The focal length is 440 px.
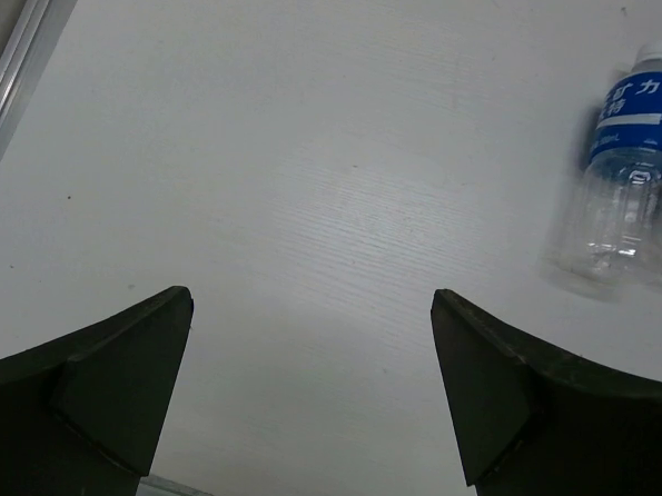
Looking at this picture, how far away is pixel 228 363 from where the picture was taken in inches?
13.92

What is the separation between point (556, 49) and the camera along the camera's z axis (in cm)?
40.7

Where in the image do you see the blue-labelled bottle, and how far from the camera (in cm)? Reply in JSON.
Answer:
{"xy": [633, 167], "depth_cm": 35.3}

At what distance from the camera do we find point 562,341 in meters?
0.361

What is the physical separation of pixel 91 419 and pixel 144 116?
0.358 metres

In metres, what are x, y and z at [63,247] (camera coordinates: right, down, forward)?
(-0.229, 0.000, 0.367)

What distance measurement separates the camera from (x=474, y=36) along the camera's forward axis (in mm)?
408

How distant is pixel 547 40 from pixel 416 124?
15.2cm

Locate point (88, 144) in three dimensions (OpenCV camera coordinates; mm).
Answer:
(-217, -93, 384)

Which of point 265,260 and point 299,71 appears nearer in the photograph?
point 265,260

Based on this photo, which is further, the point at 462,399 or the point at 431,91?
the point at 431,91

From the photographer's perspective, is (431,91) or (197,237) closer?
(197,237)

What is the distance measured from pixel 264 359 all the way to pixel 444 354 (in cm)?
24.3

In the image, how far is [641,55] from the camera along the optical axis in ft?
1.299

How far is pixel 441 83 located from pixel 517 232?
15.1 cm

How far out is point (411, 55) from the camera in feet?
1.324

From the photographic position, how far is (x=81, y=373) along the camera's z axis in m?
0.085

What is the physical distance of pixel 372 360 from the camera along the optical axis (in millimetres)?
356
